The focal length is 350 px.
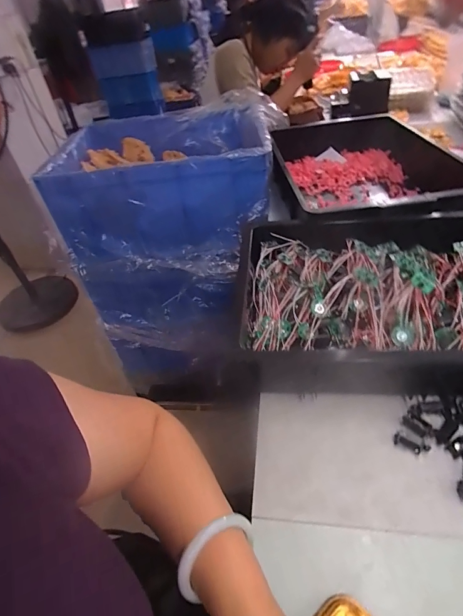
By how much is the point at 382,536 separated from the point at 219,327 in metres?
0.703

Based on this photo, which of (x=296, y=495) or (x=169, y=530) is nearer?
(x=169, y=530)

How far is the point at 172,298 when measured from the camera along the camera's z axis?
950 millimetres

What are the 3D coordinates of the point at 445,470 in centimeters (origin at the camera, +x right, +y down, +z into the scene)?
(22.6, 17.1, 36.9)

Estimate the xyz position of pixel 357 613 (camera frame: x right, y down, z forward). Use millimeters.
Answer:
(103, 251, 288)

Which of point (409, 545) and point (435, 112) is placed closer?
point (409, 545)

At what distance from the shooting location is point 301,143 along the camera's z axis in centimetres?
95.6

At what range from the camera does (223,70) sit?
1172mm

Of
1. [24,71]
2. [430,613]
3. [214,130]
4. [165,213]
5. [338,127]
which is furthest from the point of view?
[24,71]

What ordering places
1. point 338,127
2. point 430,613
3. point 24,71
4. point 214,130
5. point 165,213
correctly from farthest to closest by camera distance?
point 24,71 > point 214,130 > point 338,127 > point 165,213 > point 430,613

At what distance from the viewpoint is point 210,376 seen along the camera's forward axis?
3.542 feet

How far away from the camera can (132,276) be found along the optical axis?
0.918 m

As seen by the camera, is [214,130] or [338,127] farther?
[214,130]

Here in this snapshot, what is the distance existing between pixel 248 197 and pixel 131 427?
61.4 cm

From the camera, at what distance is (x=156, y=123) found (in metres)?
1.027

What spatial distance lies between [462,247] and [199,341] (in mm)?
703

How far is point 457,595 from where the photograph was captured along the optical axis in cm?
30.5

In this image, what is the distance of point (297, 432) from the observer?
1.355 feet

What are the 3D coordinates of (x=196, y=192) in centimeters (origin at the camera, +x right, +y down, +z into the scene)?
(-7.9, -26.0, 78.5)

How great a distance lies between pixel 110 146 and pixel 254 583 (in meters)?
1.139

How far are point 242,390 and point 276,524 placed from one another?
0.702 m

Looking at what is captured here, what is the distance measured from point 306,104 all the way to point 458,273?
0.977m

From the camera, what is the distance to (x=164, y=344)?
3.459ft
